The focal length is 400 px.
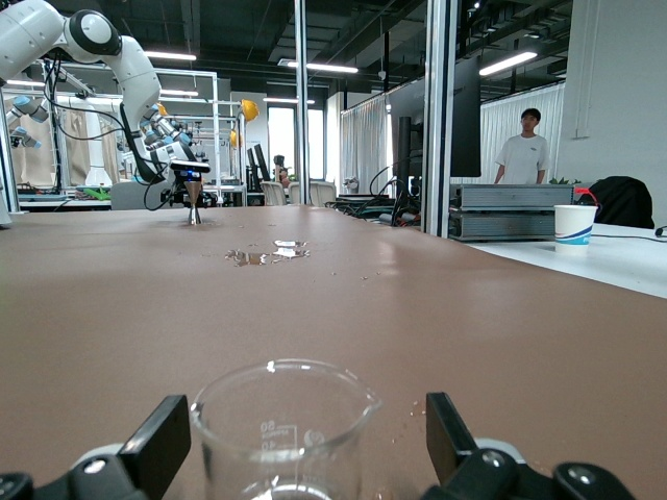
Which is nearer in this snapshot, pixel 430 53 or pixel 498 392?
pixel 498 392

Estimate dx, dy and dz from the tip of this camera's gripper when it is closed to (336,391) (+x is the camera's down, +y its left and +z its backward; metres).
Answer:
(0.022, -0.011, -0.071)

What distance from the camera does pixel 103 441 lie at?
0.189 meters

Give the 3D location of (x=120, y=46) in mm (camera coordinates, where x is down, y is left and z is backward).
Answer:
(-570, 597, -1107)

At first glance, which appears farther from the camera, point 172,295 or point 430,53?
point 430,53

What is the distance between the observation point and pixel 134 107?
117.1 centimetres

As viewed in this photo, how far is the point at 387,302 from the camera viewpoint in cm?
40.8

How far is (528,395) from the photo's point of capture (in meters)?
0.230

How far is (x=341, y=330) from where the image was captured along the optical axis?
330mm

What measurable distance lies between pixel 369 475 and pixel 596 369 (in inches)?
7.19

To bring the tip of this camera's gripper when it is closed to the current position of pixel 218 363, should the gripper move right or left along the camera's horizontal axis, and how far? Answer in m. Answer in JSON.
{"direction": "left", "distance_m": 0.069}

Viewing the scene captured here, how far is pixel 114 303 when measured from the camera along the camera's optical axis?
0.402 metres

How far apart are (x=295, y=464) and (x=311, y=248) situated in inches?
22.21

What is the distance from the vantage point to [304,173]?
6.139 feet

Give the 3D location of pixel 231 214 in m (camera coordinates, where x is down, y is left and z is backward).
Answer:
(-0.137, 0.377, -1.463)

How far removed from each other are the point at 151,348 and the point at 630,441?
29.5 cm

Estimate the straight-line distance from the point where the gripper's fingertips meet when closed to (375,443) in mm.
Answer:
49

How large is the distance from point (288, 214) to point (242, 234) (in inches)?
22.46

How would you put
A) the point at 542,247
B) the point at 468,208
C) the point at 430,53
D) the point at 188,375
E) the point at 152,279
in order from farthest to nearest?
the point at 468,208
the point at 542,247
the point at 430,53
the point at 152,279
the point at 188,375

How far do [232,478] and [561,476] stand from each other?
12.0 centimetres

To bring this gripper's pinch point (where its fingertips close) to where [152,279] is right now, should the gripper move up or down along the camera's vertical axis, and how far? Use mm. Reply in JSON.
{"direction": "up", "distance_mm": 25}

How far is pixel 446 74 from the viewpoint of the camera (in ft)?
2.371

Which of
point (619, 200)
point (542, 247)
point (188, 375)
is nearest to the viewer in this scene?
point (188, 375)

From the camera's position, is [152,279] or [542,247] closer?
[152,279]

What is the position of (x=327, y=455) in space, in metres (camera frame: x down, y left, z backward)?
(0.088, 0.004, -0.173)

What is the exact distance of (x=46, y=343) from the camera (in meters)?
0.304

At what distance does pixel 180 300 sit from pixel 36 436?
22.5 centimetres
